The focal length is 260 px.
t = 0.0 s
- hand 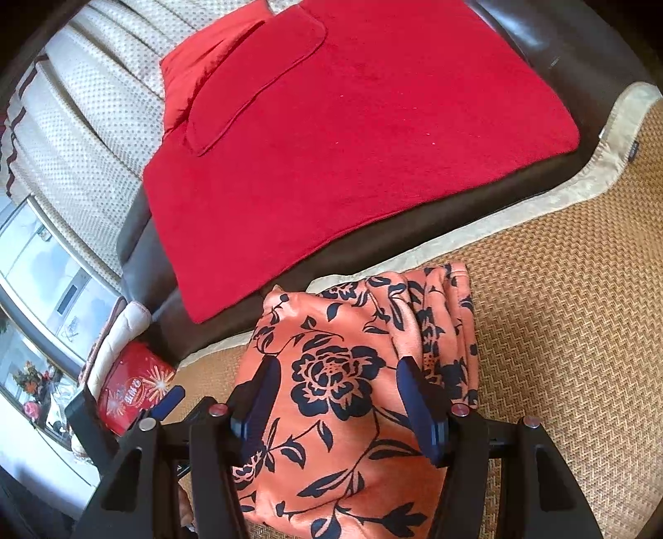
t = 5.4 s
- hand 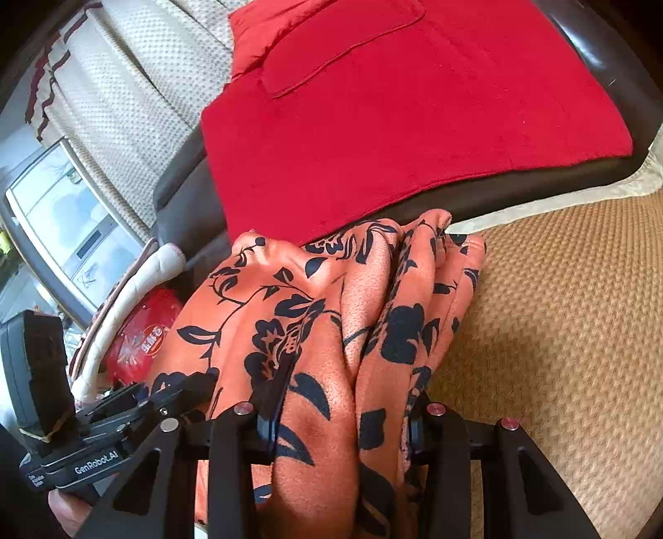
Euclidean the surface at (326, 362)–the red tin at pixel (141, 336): 67cm
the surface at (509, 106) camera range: 23cm
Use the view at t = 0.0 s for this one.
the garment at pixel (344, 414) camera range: 16cm
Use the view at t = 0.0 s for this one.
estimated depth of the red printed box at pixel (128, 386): 50cm
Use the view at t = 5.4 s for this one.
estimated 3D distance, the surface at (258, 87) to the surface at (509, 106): 50cm
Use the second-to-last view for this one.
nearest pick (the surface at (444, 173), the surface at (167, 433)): the surface at (167, 433)
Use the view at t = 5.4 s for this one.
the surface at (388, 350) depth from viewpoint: 9cm
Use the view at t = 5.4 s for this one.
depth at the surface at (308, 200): 43cm
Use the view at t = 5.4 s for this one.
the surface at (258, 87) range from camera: 42cm
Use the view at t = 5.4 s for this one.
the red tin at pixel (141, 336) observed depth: 52cm
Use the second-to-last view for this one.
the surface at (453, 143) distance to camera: 27cm
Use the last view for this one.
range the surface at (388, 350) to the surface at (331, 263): 8cm
